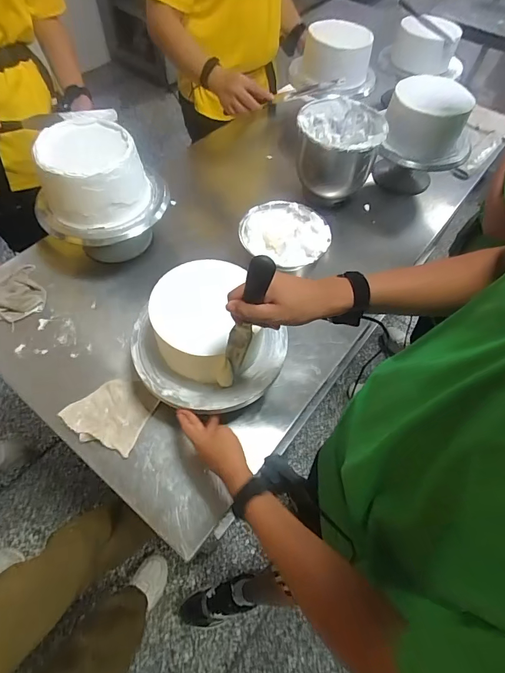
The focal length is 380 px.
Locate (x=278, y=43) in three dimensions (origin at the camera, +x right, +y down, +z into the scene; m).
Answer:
(0.091, -1.013, 1.307)

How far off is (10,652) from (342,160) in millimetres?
1256

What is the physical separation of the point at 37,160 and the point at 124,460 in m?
0.592

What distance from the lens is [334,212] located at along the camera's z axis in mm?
1066

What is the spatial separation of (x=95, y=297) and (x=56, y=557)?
0.539 meters

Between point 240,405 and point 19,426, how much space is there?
1.227 m

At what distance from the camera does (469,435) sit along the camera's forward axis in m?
0.281

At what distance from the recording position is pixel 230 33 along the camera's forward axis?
111.7 centimetres

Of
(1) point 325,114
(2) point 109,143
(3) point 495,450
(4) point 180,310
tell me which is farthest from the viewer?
(1) point 325,114

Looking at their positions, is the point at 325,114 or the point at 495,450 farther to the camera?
the point at 325,114

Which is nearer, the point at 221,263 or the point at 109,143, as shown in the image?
the point at 221,263

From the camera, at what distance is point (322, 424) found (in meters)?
1.541

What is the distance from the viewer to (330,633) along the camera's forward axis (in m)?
0.393

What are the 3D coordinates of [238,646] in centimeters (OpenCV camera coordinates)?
(-4.4, 94.6, 115.2)

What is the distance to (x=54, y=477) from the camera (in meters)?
1.355

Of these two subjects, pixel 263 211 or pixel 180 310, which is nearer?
pixel 180 310

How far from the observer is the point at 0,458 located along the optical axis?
1.334 meters

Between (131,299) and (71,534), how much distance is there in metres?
0.516

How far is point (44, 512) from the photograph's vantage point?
130.7 centimetres

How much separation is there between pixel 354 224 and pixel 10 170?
2.930 feet

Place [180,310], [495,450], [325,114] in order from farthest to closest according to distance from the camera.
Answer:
[325,114] > [180,310] > [495,450]

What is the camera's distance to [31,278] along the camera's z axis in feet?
2.838

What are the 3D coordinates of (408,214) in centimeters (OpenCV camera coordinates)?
(45.2, -35.4, 109.7)
